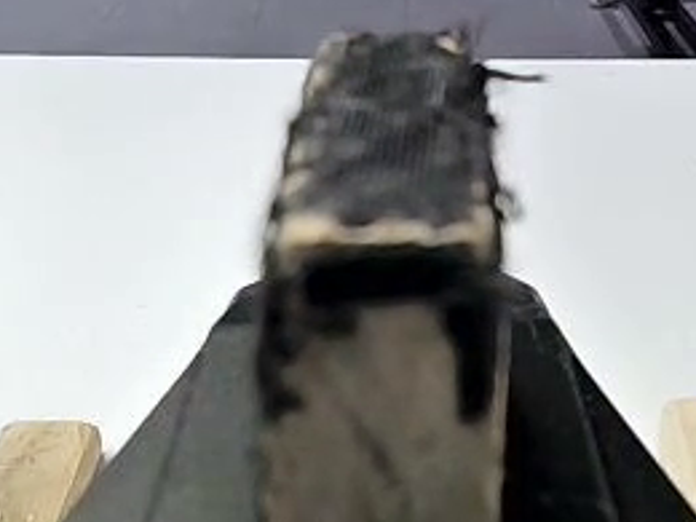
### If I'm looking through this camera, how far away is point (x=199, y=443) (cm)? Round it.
I'd estimate 7 centimetres.

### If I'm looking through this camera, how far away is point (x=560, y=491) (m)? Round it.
It's about 0.06 metres away.

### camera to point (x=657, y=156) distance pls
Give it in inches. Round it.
About 12 inches from the camera.

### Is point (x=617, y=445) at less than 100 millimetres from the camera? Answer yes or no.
Yes.

